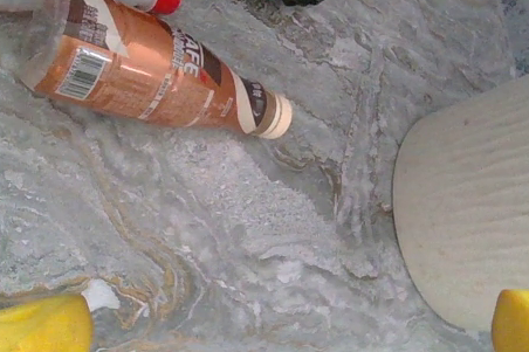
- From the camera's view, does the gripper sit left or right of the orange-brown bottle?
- Right
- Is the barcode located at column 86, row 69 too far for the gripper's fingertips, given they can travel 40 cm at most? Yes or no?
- No
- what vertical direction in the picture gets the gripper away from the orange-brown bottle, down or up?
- Down
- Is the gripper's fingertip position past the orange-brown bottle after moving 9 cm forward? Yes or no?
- No
